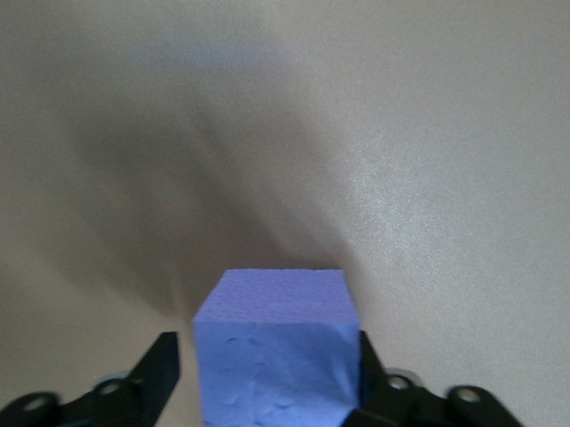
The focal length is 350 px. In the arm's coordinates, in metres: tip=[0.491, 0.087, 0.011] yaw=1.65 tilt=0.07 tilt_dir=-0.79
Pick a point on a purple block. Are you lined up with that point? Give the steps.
Purple block: pixel (276, 356)
Spot straight below the gripper: (264, 340)
Error right in the image ≈ 0.010 m
Error up in the image ≈ 0.019 m (measured parallel to the ground, though from here the point appears below the landing spot)
Image right, in the arm's axes = (cos(yaw), sin(yaw)) = (cos(1.65), sin(1.65)) = (-0.079, 0.997)
Image up, in the arm's axes = (-sin(yaw), cos(yaw)) = (-0.997, -0.079)
Move = error right × image right + error up × image up = 0.010 × (-0.079, 0.997) + 0.019 × (-0.997, -0.079) = (-0.020, 0.008) m
Target = tip + move = (0.491, 0.087) + (-0.020, 0.008) = (0.471, 0.095) m
Distance to move = √((-0.020)² + 0.008²) = 0.022 m
Lined up (within 0.02 m)? 0.022 ≥ 0.02, so no
